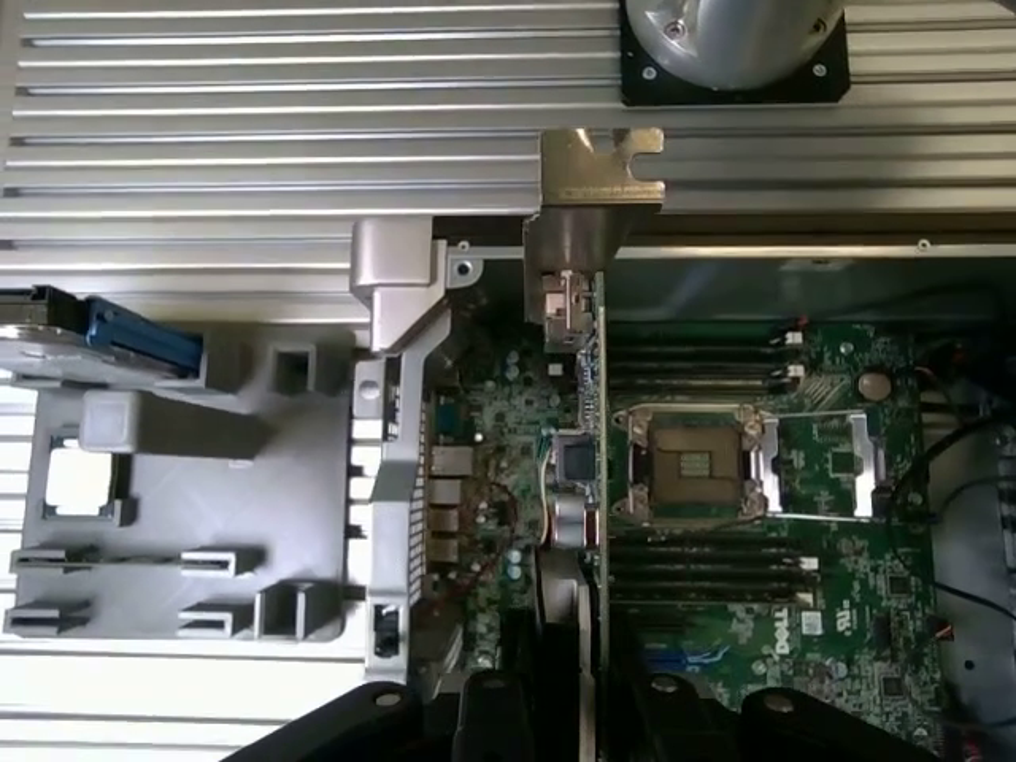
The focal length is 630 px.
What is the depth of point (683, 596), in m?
0.376
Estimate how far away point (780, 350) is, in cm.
39.1
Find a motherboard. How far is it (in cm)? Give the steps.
Pixel: (759, 440)
Opposite edges: (442, 525), (930, 537)
Size in pixels = √((930 − 442)² + (537 − 525)²) = 488 px
Actual size ≈ 29.8 cm
Depth = focal length × actual size ÷ size in pixels = 630 × 29.8 ÷ 488 = 38.5 cm
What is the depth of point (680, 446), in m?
0.390
